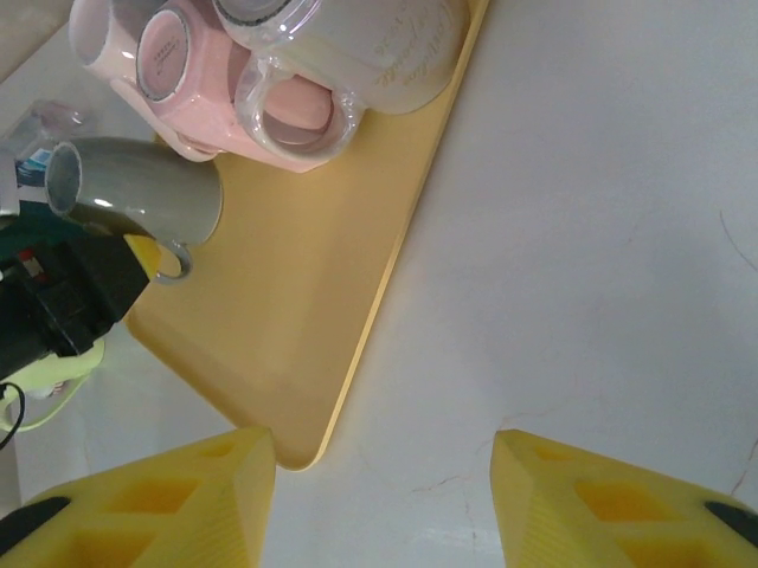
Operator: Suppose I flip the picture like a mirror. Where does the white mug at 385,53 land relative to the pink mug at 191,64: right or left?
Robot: Left.
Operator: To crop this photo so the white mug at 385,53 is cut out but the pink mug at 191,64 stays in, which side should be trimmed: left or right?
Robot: Right.
